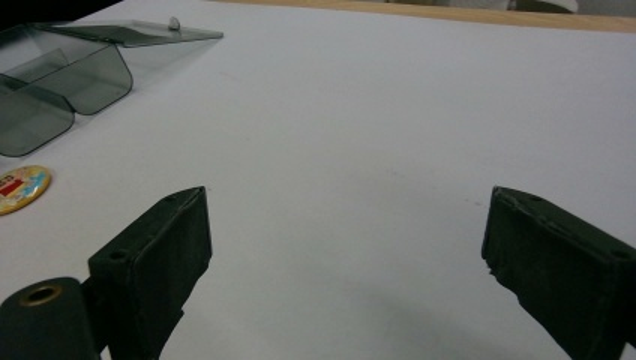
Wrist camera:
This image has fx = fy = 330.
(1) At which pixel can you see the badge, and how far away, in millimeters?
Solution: (18, 186), 217 millimetres
